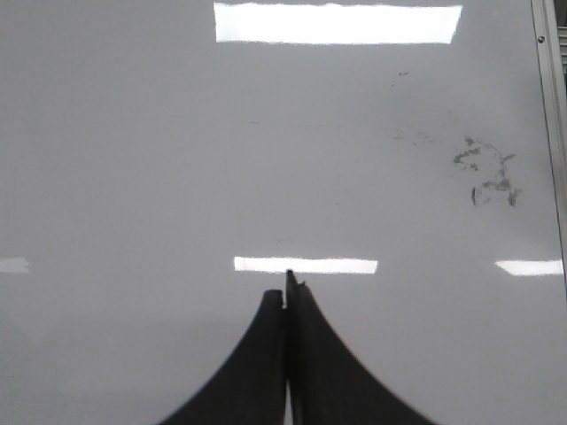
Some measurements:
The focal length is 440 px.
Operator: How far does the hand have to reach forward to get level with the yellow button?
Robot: Not in frame.
